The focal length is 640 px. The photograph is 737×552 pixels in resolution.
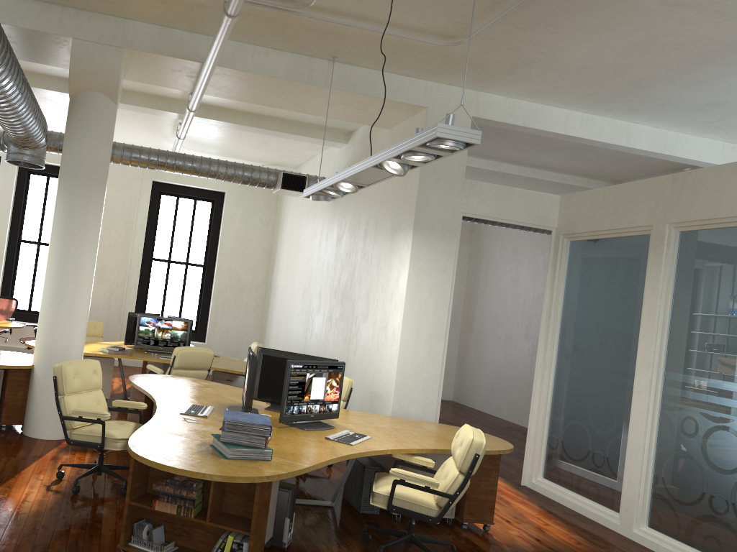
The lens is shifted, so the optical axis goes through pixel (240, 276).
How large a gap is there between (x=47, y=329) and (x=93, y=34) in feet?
10.1

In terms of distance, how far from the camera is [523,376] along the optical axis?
40.3 ft

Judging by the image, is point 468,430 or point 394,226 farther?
point 394,226

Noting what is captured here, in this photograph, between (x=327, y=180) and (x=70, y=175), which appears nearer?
(x=327, y=180)

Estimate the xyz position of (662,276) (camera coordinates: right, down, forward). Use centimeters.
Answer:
(392, 0, 594)

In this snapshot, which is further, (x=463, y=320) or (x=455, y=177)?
(x=463, y=320)

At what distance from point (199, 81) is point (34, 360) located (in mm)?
3504

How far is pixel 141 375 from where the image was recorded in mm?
7053

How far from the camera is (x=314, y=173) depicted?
11443 millimetres

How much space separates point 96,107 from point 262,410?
3622 mm

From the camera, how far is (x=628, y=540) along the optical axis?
5838 mm

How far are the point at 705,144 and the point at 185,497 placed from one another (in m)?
7.84

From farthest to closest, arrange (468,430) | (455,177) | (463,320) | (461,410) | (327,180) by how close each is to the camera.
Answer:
(463,320) > (461,410) > (455,177) > (327,180) > (468,430)

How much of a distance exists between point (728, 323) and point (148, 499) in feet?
16.1

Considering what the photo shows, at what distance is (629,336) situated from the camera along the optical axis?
6.31 m

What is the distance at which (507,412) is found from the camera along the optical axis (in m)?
12.6

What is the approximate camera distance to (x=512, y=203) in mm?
7370

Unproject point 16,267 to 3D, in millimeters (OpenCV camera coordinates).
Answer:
(-4658, -172, 13267)

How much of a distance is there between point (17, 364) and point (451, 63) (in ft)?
18.1

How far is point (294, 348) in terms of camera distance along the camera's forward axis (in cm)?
1119

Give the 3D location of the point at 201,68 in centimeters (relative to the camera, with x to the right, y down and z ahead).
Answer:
(-43, -224, 690)

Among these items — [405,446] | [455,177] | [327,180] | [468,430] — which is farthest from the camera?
[455,177]

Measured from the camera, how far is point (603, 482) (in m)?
6.38
